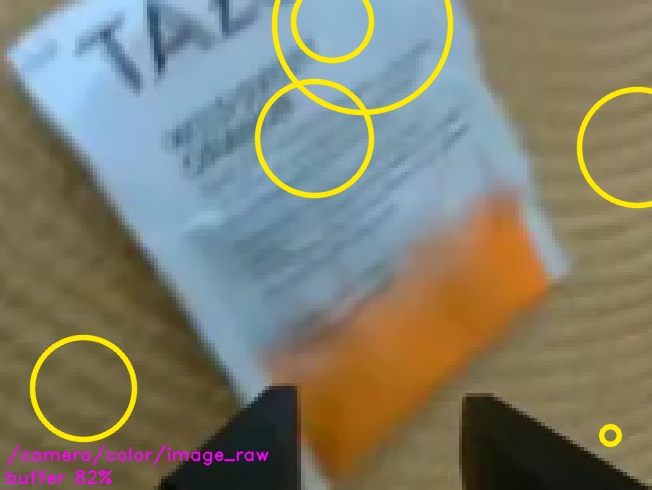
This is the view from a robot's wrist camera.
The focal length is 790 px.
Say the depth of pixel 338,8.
approximately 5.0 in
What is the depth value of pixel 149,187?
approximately 4.5 in
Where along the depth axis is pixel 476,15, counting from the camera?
approximately 5.7 in
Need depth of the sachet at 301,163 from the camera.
approximately 4.9 in
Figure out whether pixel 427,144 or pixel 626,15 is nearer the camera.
pixel 427,144
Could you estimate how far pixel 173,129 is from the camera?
approximately 4.6 in
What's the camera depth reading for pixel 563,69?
approximately 6.1 in
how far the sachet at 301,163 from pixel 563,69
approximately 2.4 in
